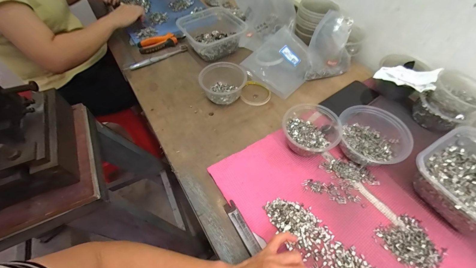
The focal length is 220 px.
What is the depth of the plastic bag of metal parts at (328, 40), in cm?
58.7
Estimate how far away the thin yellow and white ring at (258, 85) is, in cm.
58.9
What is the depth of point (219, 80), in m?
0.543
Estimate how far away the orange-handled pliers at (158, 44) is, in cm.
71.3
